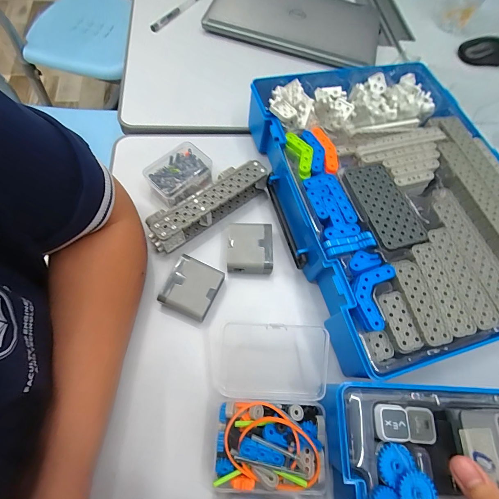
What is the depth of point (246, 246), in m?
0.314
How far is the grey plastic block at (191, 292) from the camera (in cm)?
30.2
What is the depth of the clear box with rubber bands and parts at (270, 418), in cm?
26.2
